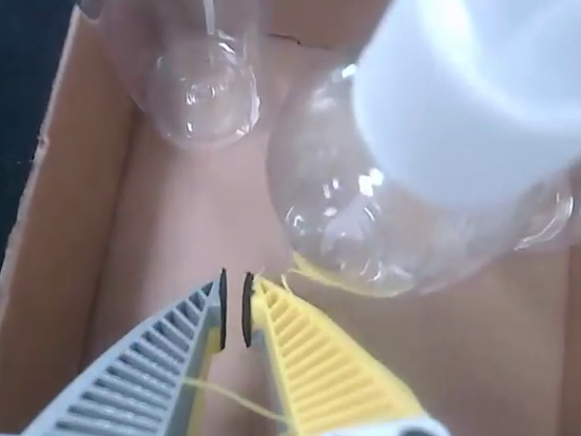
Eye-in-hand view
Of the spot at pixel (473, 390) and the spot at pixel (380, 377), is the latter farther from the camera?
[A] No [B] Yes
Answer:
[A] No
In terms of depth, which comes first from the camera: the spot at pixel (174, 423) or the spot at pixel (241, 350)?
[A] the spot at pixel (174, 423) [B] the spot at pixel (241, 350)
Answer:
[A] the spot at pixel (174, 423)
So how far away from us is the spot at pixel (378, 373) in this picture?
[A] 4.3 centimetres [B] 19.8 centimetres [C] 9.3 centimetres [D] 42.5 centimetres
Answer:
[C] 9.3 centimetres
